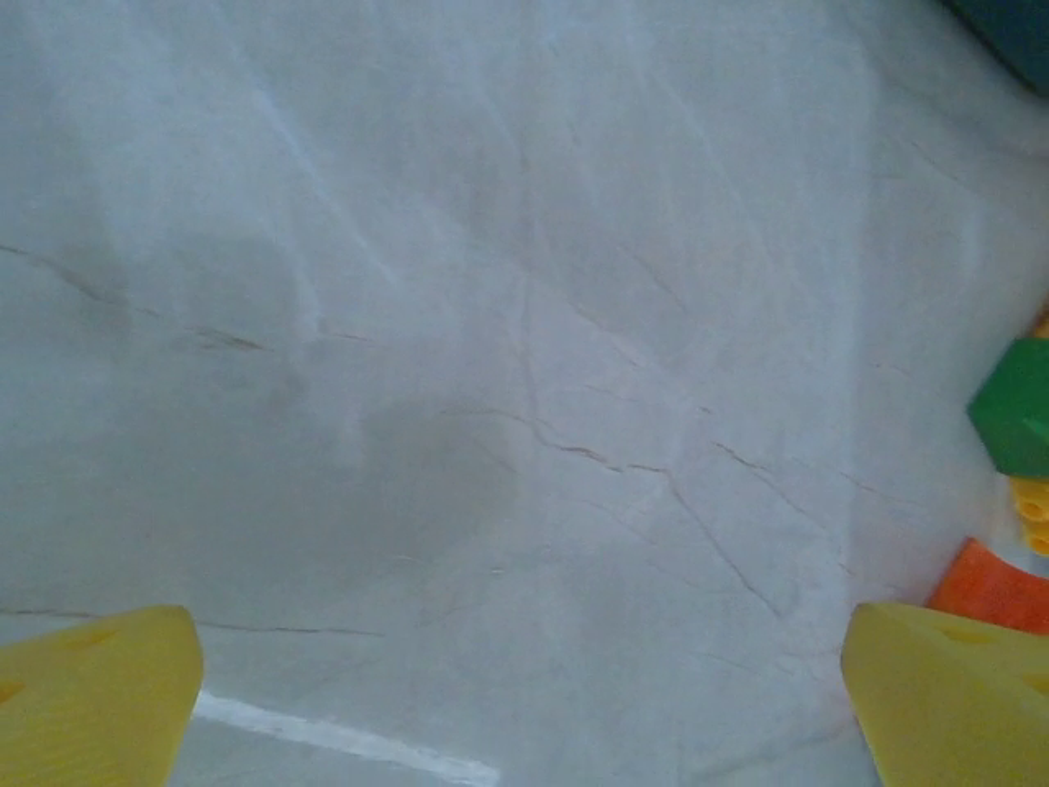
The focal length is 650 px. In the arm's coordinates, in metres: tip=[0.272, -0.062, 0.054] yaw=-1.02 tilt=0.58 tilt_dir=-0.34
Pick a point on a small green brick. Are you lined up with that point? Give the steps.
Small green brick: at (1010, 405)
Spot straight below the gripper: (430, 557)
Offset right in the image ≈ 0.172 m
Offset up in the image ≈ 0.021 m
Image right, in the arm's axes = (cos(yaw), sin(yaw)) = (cos(-1.02), sin(-1.02)) = (0.523, -0.852)
Image up, in the arm's axes = (-sin(yaw), cos(yaw)) = (0.852, 0.523)
Move = offset right × image right + offset up × image up = 0.172 × (0.523, -0.852) + 0.021 × (0.852, 0.523) = (0.108, -0.136) m
Goal = tip + move = (0.272, -0.062) + (0.108, -0.136) = (0.380, -0.198) m
Distance to move = √(0.108² + (-0.136)²) = 0.174 m
Lined up (within 0.02 m)? 0.174 ≥ 0.02, so no
